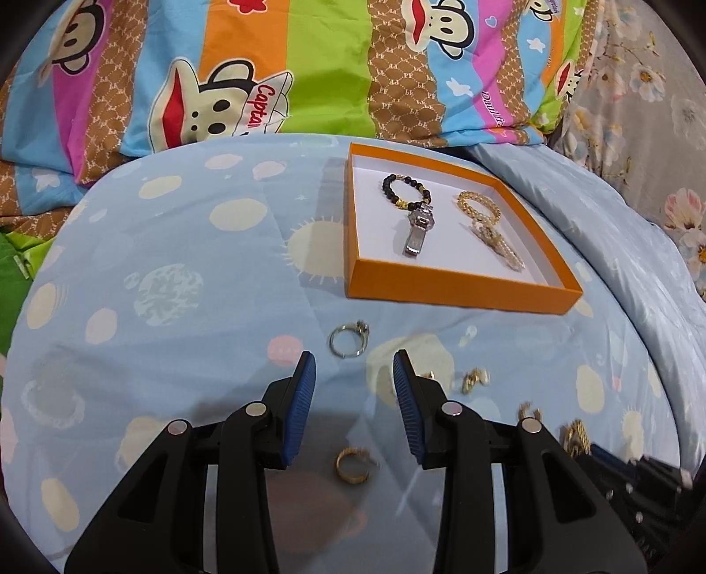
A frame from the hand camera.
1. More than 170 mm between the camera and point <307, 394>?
no
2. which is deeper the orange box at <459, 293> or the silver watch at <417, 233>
the silver watch
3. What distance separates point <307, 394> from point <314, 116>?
about 386 mm
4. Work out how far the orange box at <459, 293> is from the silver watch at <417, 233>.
about 64 mm
